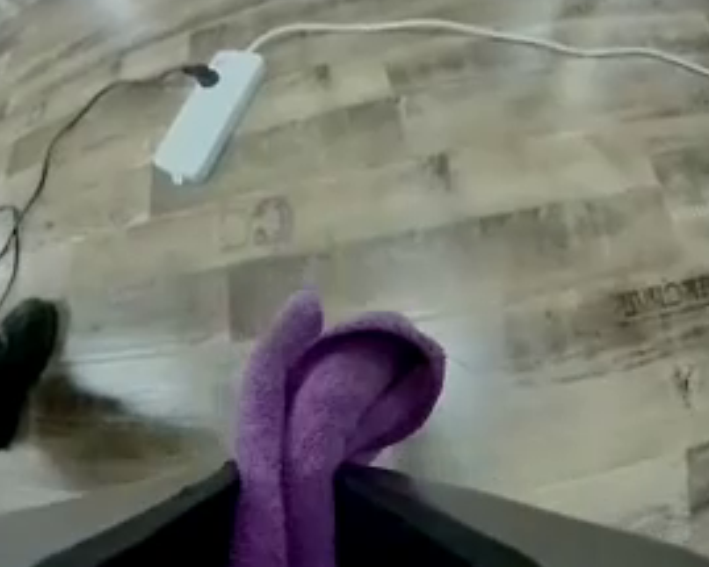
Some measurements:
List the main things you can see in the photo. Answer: A purple cloth held in a dark gripper, a white power strip or adapter with cords, and part of a black shoe are visible on a wood-look floor.
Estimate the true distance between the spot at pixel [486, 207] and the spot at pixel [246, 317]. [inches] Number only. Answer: 12.5
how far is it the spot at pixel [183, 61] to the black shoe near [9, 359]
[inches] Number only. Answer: 22.8
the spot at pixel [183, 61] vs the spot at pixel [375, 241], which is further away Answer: spot at pixel [183, 61]
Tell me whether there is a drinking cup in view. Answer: No, there is no drinking cup in view.
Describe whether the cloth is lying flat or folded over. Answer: The cloth is bunched and folded over in a loop.
